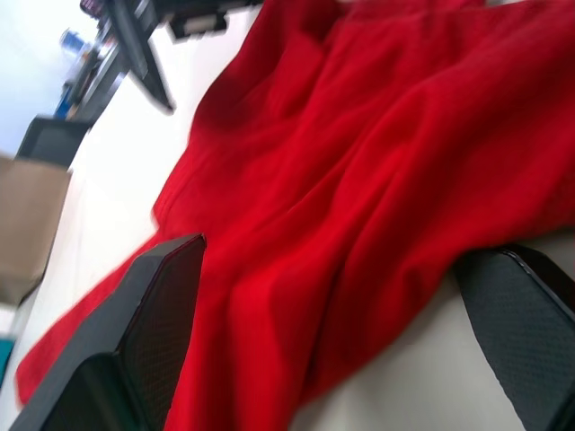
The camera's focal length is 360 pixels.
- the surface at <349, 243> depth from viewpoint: 94mm.
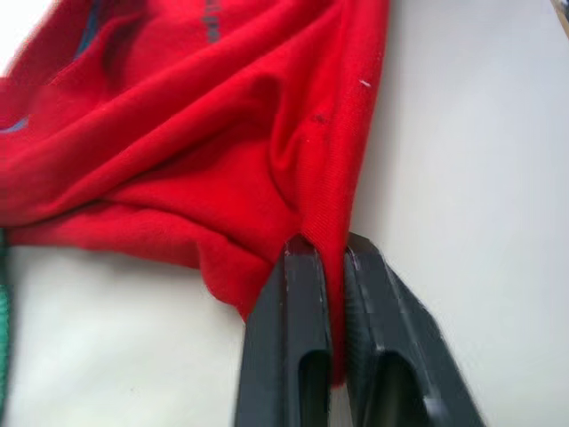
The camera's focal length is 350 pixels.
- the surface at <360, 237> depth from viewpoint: 78mm.
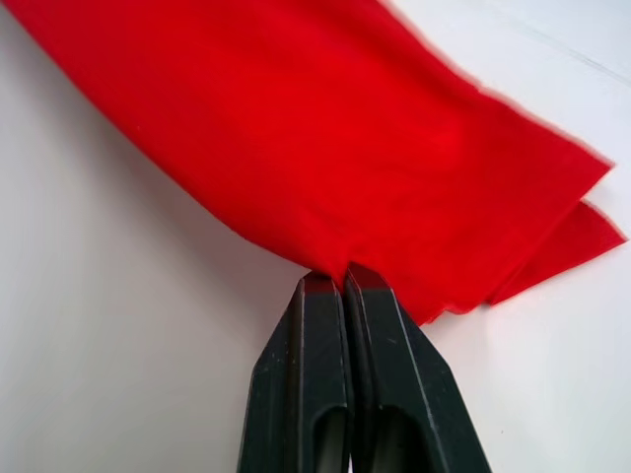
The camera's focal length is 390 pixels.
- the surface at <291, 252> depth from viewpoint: 95mm.
